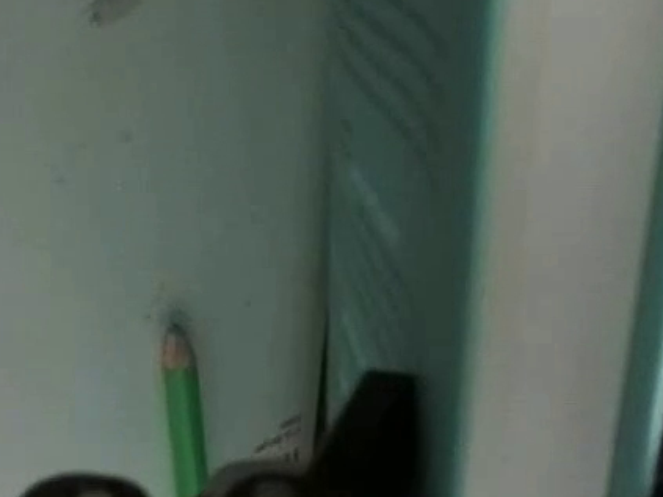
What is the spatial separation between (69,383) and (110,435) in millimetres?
20

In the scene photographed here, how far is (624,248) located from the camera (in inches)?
5.27

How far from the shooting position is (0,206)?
0.666 ft

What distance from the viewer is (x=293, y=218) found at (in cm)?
26.9

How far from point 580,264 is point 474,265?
0.012 meters

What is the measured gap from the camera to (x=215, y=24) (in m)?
0.232

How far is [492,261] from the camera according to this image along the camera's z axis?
0.134 meters

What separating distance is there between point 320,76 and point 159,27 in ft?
0.164

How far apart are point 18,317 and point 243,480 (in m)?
0.101

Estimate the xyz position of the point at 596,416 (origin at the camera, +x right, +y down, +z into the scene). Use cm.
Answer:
(3.2, 2.1, 14.3)

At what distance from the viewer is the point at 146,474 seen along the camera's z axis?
0.256 metres

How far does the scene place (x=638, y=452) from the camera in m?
0.143

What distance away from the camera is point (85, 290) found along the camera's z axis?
225 millimetres

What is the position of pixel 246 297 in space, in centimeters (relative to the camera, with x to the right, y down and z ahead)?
(-2.0, 1.1, 26.5)

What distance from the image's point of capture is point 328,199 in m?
0.267

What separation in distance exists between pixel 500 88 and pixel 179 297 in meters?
0.133

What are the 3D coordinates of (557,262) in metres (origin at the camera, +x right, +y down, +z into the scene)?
(0.026, 0.002, 0.134)
